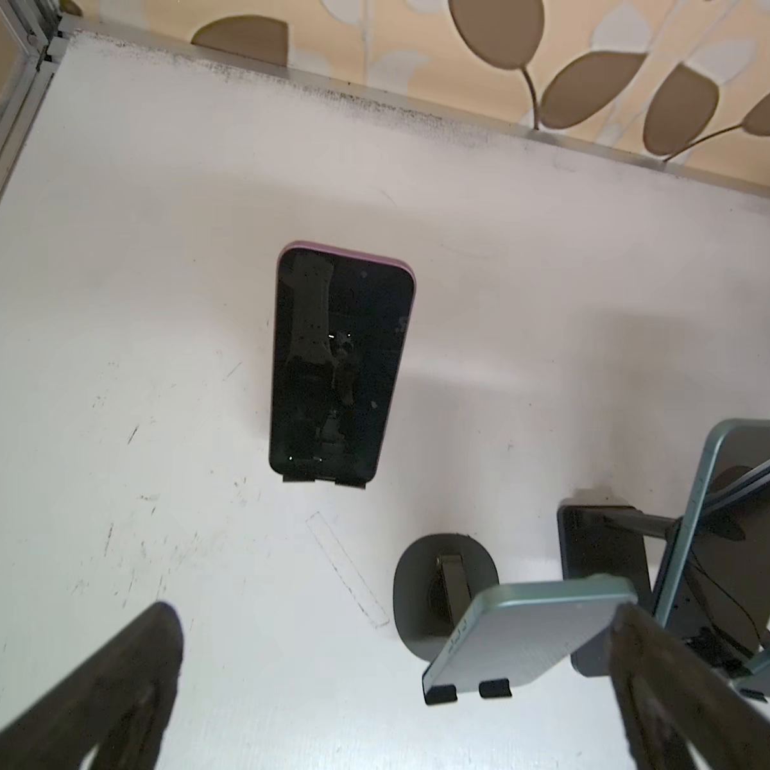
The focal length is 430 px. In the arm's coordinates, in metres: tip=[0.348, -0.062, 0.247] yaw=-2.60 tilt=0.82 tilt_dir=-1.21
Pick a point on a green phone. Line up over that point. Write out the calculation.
Green phone: at (527, 633)
Spot straight below the gripper: (331, 571)
Offset right in the image ~ 0.082 m
Offset up in the image ~ -0.019 m
Image right, in the arm's axes = (cos(yaw), sin(yaw)) = (cos(-2.60), sin(-2.60)) = (-0.857, -0.516)
Image up, in the arm's axes = (-sin(yaw), cos(yaw)) = (0.516, -0.857)
Move = offset right * image right + offset up * image up = 0.082 * (-0.857, -0.516) + (-0.019) * (0.516, -0.857) = (-0.080, -0.026) m
New position = tip + move = (0.348, -0.062) + (-0.080, -0.026) = (0.268, -0.088) m
Length of the move = sqrt((-0.080)**2 + (-0.026)**2) = 0.084 m
Lined up to begin with (within 0.02 m)? 0.084 >= 0.02, so no
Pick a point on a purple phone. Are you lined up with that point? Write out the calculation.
Purple phone: at (341, 360)
Spot straight below the gripper: (331, 571)
Offset right in the image ~ -0.005 m (measured in the arm's xy plane; from this camera angle, the point appears right of the landing spot)
Offset up in the image ~ 0.109 m
Image right, in the arm's axes = (cos(yaw), sin(yaw)) = (cos(-2.60), sin(-2.60)) = (-0.857, -0.516)
Image up, in the arm's axes = (-sin(yaw), cos(yaw)) = (0.516, -0.857)
Move = offset right * image right + offset up * image up = -0.005 * (-0.857, -0.516) + 0.109 * (0.516, -0.857) = (0.061, -0.091) m
New position = tip + move = (0.348, -0.062) + (0.061, -0.091) = (0.409, -0.153) m
Length of the move = sqrt(0.061**2 + (-0.091)**2) = 0.110 m
Lined up (within 0.02 m)? 0.110 >= 0.02, so no
